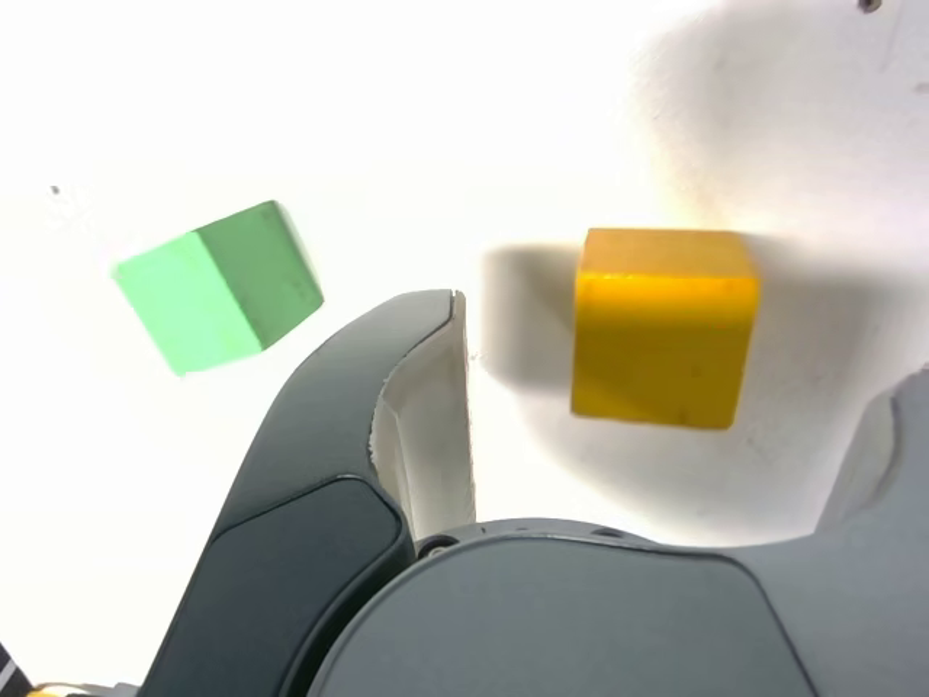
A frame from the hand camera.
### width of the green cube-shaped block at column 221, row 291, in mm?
54 mm

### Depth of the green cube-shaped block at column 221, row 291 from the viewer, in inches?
7 in

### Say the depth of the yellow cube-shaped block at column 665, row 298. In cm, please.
13 cm

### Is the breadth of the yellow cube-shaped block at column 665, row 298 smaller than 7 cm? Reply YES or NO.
YES

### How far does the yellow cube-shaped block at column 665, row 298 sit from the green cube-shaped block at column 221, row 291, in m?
0.12 m

